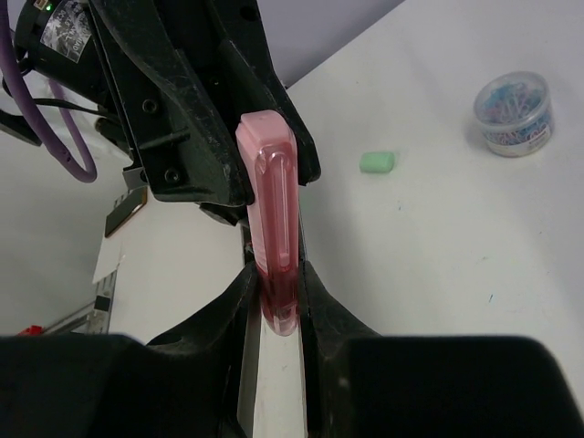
Q1. am i right that the surface at <274, 297> is further from camera than the surface at <36, 276>
A: No
B: Yes
A1. A: No

Q2. Who's farther from the camera here, the surface at <318, 134> or the surface at <9, 232>?
A: the surface at <9, 232>
B: the surface at <318, 134>
A2. A: the surface at <9, 232>

Q3. Is the surface at <298, 339> or the surface at <512, 307> the nearer one?
A: the surface at <512, 307>
B: the surface at <298, 339>
A3. A: the surface at <512, 307>

Q4. How far does the surface at <512, 307> sit from the surface at <36, 276>?
A: 1467 millimetres
B: 4699 millimetres
C: 2625 millimetres
D: 8410 millimetres
A4. A: 1467 millimetres

